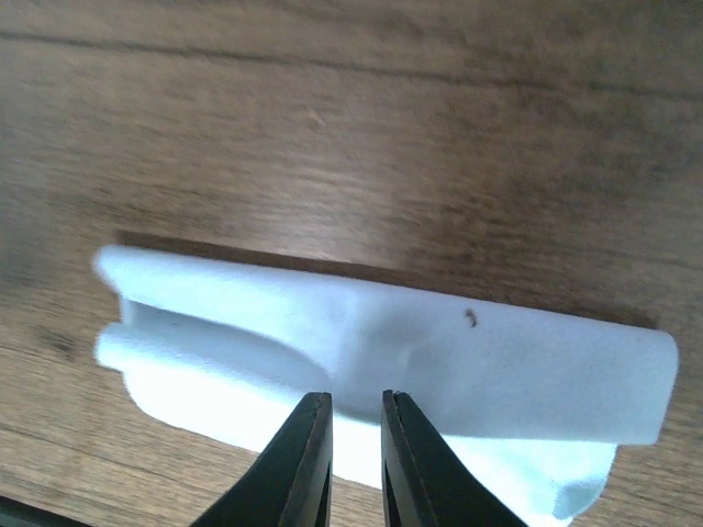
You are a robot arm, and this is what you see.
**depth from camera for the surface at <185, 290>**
11.3 cm.

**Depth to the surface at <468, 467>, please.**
10.7 cm.

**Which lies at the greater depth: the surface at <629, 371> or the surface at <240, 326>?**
The surface at <240, 326>.

